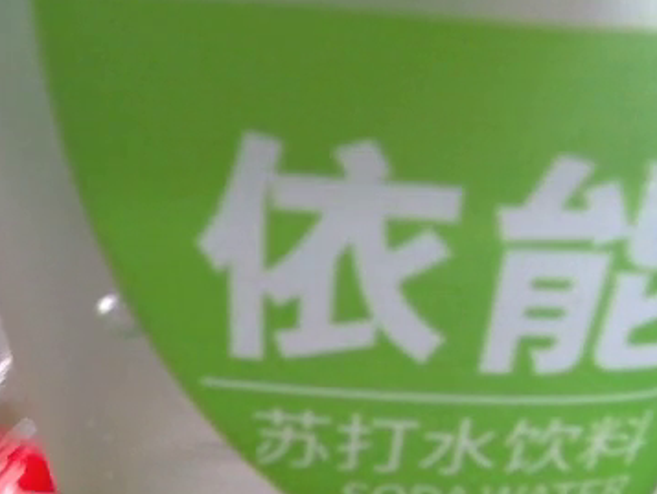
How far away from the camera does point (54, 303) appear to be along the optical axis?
1.82 inches

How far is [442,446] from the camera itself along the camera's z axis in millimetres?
45

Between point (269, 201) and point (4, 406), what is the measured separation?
0.304m

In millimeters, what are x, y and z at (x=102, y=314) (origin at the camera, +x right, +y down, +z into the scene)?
(-14, 4, 45)

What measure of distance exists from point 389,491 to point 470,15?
0.029m

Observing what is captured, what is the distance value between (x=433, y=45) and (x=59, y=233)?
0.024 metres

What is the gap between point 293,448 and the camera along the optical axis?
0.046 metres

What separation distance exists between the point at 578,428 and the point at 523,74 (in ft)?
0.074

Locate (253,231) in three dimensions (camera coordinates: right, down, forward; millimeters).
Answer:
(-4, -1, 41)

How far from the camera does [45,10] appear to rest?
0.039 m

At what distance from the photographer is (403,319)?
0.138 ft

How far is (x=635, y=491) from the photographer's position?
0.050 metres

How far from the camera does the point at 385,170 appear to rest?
0.040 m

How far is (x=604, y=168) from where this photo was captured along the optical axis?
0.039 meters

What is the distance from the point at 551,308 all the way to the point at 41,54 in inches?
1.24

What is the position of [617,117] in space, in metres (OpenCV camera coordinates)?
(0.015, -0.007, 0.039)

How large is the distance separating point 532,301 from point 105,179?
1.00 inches

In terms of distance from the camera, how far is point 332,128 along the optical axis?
0.039m
